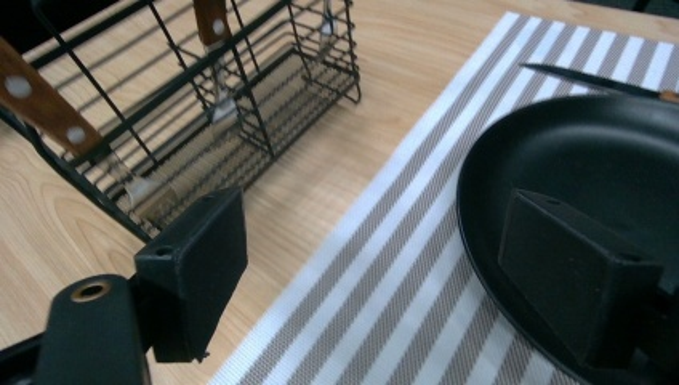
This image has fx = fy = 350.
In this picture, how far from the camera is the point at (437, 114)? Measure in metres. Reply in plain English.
The camera depth at the point at (437, 114) is 0.301 m.
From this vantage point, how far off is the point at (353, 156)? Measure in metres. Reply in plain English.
The camera's distance to the point at (353, 156) comes out to 0.286 m.
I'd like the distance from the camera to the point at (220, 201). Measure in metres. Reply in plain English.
The point at (220, 201) lies at roughly 0.086 m from the camera.
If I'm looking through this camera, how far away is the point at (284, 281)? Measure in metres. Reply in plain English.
The point at (284, 281) lies at roughly 0.230 m from the camera.
